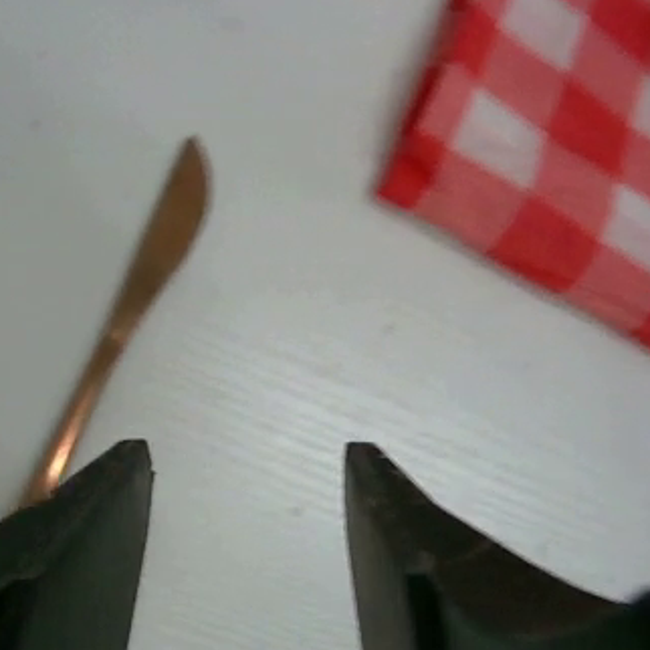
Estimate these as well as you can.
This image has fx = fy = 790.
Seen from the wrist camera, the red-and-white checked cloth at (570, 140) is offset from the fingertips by 4.2 inches to the right.
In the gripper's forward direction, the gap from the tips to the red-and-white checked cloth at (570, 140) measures 6.2 inches.
